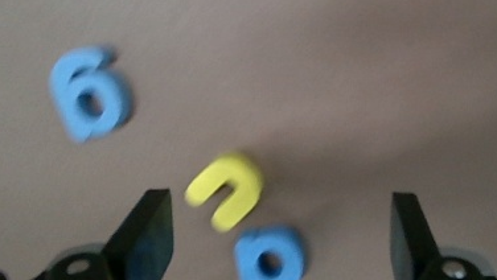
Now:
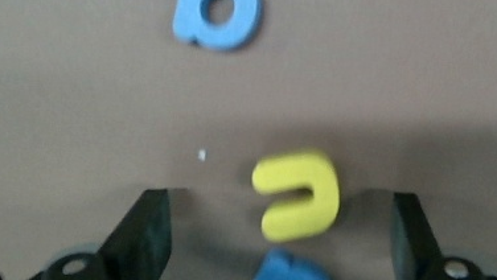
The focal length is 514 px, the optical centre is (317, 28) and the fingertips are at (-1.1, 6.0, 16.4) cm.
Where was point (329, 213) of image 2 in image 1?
[253, 195]
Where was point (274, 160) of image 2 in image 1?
[196, 179]
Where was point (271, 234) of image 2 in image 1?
[224, 225]
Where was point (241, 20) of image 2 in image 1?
[111, 103]
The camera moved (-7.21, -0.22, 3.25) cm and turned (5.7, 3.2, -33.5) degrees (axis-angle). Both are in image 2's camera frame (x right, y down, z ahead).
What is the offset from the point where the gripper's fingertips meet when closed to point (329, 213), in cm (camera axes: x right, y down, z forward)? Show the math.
In image 1: (253, 195)
Lens distortion: small
With the camera's turn undone = (253, 195) rotated by (-5.7, -3.2, 33.5) degrees = (122, 178)
Disparity in x = 122 − 329 = -207 px
Pixels from centre = 122 − 317 = -195 px
Depth = (focal length × move right − pixels from centre × move ahead) ÷ disparity = (514 × (-7.21) − (-195) × 3.25) ÷ (-207) = (-3705.94 − (-633.75)) ÷ (-207) = -3072.19 ÷ (-207) = 14.8 cm
Right of the camera = (x − centre x) × depth ÷ focal length = (329 − 317) × 14.8 ÷ 514 = 0.3 cm
Down from the camera = (y − centre y) × depth ÷ focal length = (213 − 28) × 14.8 ÷ 514 = 5.3 cm
Offset = (right, down, depth) − fingertips = (0.3, 5.3, 14.8) − (-1.1, 6.0, 16.4) = (1.4, -0.7, -1.6) cm
Would closing now pinch that exact spot? yes
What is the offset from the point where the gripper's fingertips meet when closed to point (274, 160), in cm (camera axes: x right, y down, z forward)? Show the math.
In image 1: (196, 179)
Lens distortion: small
With the camera's turn undone = (196, 179) rotated by (-5.7, -3.2, 33.5) degrees = (82, 131)
Disparity in x = 82 − 274 = -192 px
Pixels from centre = 82 − 317 = -235 px
Depth = (focal length × move right − pixels from centre × move ahead) ÷ disparity = (514 × (-7.21) − (-235) × 3.25) ÷ (-192) = (-3705.94 − (-763.75)) ÷ (-192) = -2942.19 ÷ (-192) = 15.3 cm
Right of the camera = (x − centre x) × depth ÷ focal length = (274 − 317) × 15.3 ÷ 514 = -1.3 cm
Down from the camera = (y − centre y) × depth ÷ focal length = (160 − 28) × 15.3 ÷ 514 = 3.9 cm
Offset = (right, down, depth) − fingertips = (-1.3, 3.9, 15.3) − (-1.1, 6.0, 16.4) = (-0.2, -2.1, -1.1) cm
Would closing now pinch that exact spot? no
